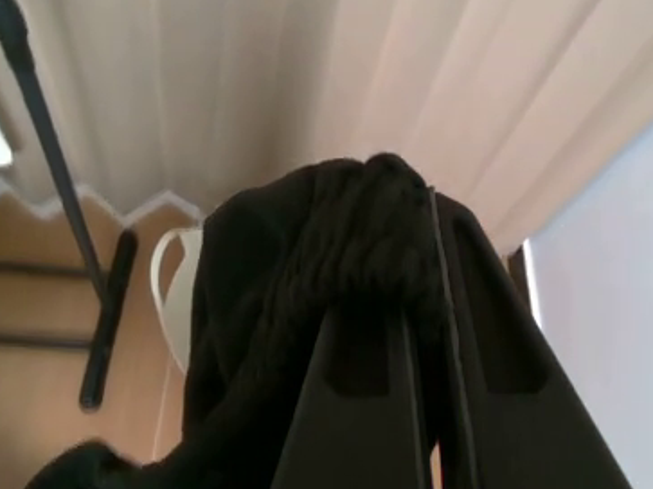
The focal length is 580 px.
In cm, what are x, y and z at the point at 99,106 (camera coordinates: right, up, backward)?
(-40.2, 24.7, -107.5)

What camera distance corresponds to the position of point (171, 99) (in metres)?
1.106

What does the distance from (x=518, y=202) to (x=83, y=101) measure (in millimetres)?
925

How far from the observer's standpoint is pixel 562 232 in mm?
1327

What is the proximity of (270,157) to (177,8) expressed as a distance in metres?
0.384

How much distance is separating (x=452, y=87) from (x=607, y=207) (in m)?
0.441

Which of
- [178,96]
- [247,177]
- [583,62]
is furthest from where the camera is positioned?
[247,177]

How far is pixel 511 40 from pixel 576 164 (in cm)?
38.9

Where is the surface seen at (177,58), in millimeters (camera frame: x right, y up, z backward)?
(-251, 318, -1012)

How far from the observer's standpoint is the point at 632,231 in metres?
1.082

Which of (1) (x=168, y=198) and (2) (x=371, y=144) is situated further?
(1) (x=168, y=198)

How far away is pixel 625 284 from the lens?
1.085m

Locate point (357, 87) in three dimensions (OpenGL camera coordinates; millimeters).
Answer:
(57, 277, -1024)

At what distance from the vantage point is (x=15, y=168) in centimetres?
125.5

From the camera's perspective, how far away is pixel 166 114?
114.9 centimetres

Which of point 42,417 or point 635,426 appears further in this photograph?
point 42,417

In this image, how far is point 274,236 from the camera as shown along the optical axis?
5.00 inches

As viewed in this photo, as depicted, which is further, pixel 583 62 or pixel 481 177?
pixel 481 177

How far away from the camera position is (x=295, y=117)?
1109 mm

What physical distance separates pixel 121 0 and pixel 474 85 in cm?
58.4

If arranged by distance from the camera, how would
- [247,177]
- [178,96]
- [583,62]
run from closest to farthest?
[583,62], [178,96], [247,177]

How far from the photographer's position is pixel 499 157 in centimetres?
118.2

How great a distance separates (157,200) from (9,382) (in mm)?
489
